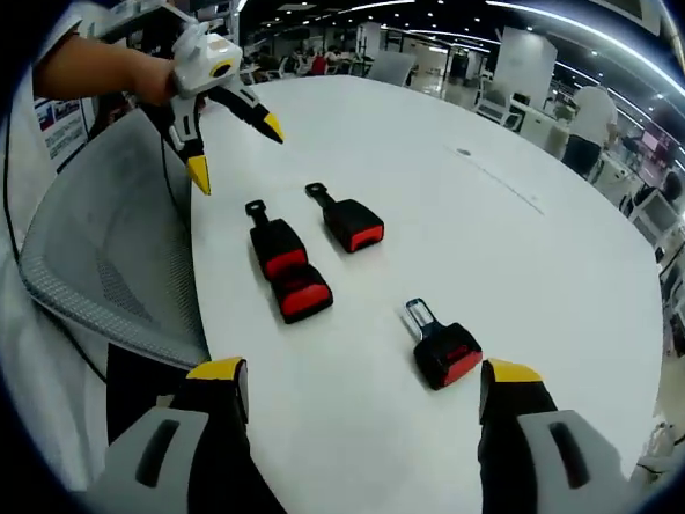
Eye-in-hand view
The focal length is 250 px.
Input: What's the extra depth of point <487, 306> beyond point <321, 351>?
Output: 36 millimeters
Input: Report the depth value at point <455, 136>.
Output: 678 millimeters
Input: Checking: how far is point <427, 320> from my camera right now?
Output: 228 millimeters
